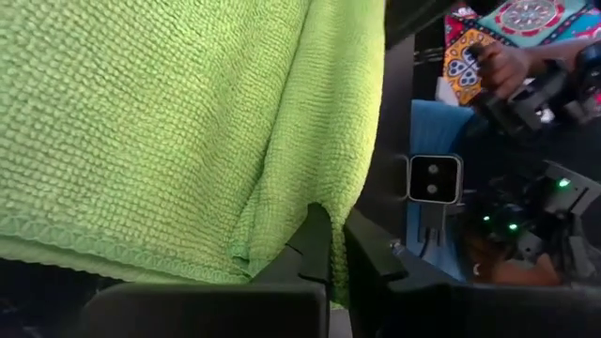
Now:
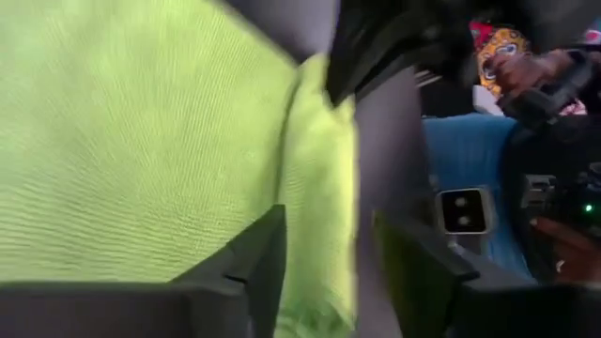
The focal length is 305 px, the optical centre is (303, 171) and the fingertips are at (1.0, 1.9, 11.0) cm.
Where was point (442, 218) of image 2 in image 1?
[409, 184]
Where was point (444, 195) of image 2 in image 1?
[416, 160]
